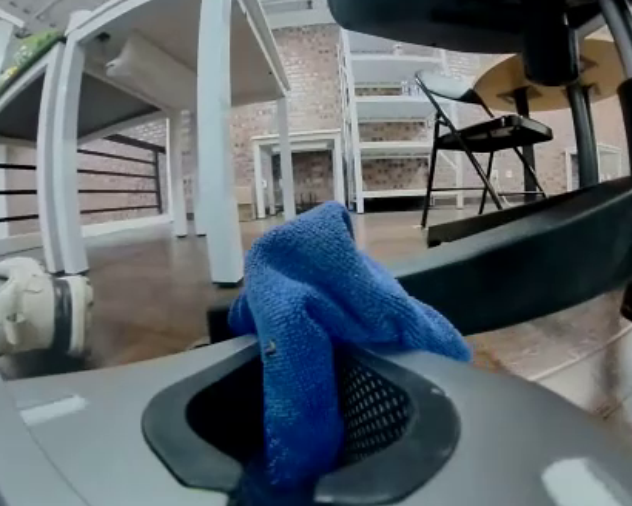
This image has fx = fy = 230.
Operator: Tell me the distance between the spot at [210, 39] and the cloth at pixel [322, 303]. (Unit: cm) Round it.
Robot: 53 centimeters
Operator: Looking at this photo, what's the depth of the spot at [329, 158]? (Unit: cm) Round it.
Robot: 244 centimeters
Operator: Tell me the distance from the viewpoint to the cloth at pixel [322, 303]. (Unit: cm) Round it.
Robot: 9 centimeters
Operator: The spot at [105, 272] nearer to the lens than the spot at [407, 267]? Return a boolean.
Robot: false
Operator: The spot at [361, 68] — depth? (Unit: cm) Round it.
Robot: 181 centimeters
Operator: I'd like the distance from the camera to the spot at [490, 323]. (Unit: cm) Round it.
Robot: 10 centimeters
